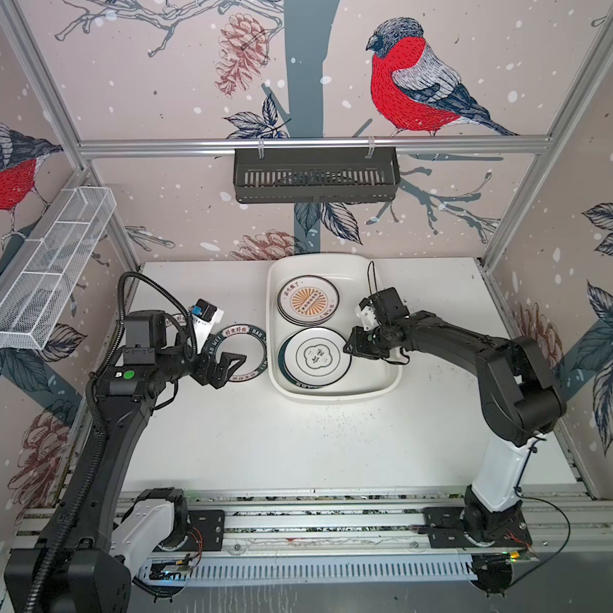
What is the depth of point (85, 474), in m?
0.433
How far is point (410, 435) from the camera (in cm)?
88.3
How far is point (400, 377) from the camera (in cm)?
86.9
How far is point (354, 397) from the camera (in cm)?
82.7
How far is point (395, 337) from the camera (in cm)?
73.6
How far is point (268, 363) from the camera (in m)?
0.896
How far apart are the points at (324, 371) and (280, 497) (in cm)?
30.8
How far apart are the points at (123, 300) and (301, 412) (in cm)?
51.5
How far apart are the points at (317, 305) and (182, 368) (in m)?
0.535
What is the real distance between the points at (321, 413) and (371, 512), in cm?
23.2
